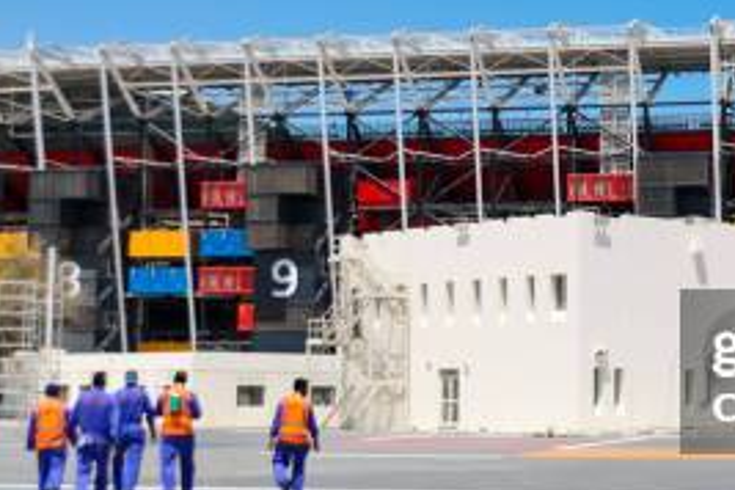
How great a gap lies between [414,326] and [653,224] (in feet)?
31.4

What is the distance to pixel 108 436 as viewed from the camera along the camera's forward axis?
2104 cm

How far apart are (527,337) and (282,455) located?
26.0m

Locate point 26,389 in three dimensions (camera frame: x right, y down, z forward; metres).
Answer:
(-12.56, 5.33, 59.52)

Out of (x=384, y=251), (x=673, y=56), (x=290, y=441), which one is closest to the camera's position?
(x=290, y=441)

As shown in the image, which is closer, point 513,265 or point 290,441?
point 290,441

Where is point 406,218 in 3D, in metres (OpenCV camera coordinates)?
(1.90, -1.29, 76.72)

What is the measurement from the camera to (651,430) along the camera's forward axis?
156ft

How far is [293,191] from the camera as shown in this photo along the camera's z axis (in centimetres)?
8059

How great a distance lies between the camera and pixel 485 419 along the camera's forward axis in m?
49.0

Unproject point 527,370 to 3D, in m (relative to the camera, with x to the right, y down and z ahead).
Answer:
(4.85, 3.81, 47.19)

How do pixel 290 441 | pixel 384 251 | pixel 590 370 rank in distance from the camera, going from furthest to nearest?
pixel 384 251 → pixel 590 370 → pixel 290 441

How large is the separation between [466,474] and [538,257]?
63.2 ft

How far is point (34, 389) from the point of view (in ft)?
192

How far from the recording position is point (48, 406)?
22.2m

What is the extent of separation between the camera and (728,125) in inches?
3045

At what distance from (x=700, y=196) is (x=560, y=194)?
23.1 ft

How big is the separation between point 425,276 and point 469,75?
24.9 meters

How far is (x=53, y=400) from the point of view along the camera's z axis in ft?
73.4

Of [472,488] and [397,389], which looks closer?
[472,488]

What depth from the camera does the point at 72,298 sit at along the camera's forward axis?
75035mm

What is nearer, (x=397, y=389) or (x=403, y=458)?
(x=403, y=458)

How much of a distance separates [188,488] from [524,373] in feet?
84.8
